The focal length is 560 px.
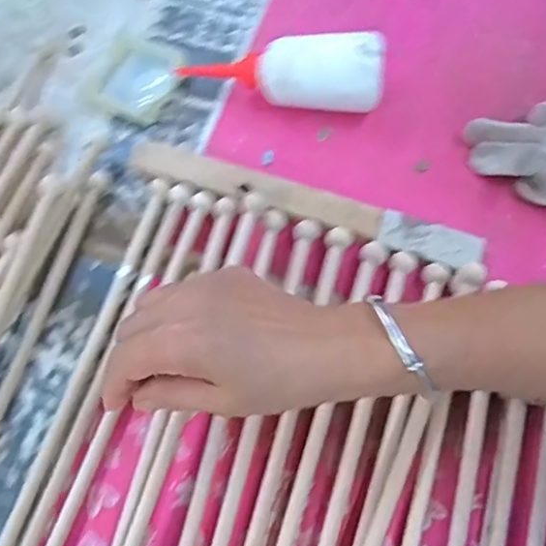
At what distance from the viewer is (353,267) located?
1.424 ft

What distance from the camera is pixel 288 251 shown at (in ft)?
1.479

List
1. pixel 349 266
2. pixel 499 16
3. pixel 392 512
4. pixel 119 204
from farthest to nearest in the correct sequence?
pixel 499 16
pixel 119 204
pixel 349 266
pixel 392 512

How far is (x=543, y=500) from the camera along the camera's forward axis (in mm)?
378

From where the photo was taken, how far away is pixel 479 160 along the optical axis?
1.554ft

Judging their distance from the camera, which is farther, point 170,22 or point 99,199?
point 170,22

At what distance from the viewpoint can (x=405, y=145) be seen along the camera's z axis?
502 mm

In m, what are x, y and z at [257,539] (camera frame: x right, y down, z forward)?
(-0.010, 0.181, 0.381)

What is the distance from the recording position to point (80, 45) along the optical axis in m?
0.539

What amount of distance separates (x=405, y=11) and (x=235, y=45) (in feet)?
0.552

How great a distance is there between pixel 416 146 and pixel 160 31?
0.878 feet

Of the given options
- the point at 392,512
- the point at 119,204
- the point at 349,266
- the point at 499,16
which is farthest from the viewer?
the point at 499,16

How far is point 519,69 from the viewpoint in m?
0.521

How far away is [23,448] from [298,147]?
1.061 ft

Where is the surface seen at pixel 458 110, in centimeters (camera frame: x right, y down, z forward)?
(16.6, -14.5, 50.6)

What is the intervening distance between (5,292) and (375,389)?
0.996ft

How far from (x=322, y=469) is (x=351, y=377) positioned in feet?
0.445

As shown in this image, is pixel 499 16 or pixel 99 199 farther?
pixel 499 16

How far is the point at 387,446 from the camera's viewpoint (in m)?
0.390

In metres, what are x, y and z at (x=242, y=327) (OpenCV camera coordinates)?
(-0.015, 0.028, 0.285)

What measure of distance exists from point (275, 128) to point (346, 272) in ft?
0.499

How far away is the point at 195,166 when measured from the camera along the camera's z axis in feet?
1.523

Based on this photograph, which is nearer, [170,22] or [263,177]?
[263,177]
